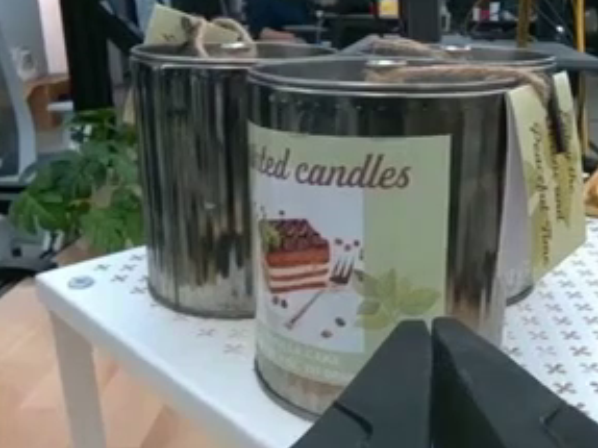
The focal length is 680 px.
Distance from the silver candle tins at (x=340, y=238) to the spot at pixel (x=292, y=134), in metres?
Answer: ~0.027 m.
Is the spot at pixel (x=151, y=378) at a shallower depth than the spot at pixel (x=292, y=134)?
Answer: No.
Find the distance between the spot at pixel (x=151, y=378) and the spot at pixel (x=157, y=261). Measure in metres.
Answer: ~0.050 m.
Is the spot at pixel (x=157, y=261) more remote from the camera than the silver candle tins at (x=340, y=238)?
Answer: Yes.
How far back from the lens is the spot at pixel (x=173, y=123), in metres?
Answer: ~0.223 m.
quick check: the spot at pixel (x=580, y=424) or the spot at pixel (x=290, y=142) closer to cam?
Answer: The spot at pixel (x=580, y=424).
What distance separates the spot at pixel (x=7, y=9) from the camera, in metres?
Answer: ~4.822 m.
